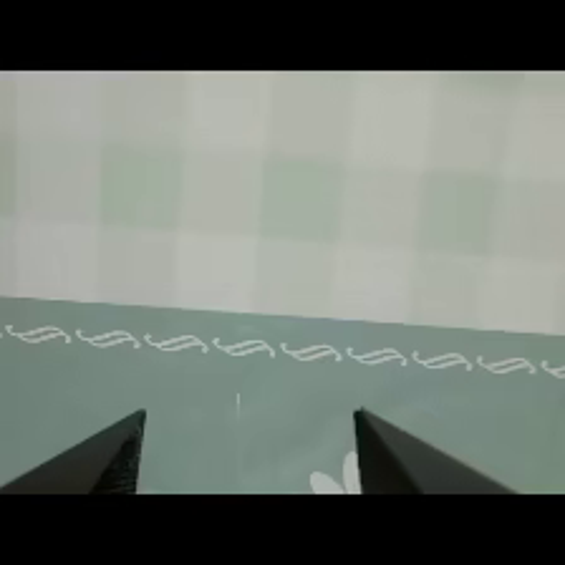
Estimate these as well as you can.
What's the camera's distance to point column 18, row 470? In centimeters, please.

31.4 cm

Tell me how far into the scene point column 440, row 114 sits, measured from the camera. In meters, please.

0.286 m

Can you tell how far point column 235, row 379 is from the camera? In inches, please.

12.2 in

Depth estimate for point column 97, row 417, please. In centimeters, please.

31.0 cm

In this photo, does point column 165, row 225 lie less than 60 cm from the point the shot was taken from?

Yes

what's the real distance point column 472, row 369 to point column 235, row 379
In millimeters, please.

129 mm

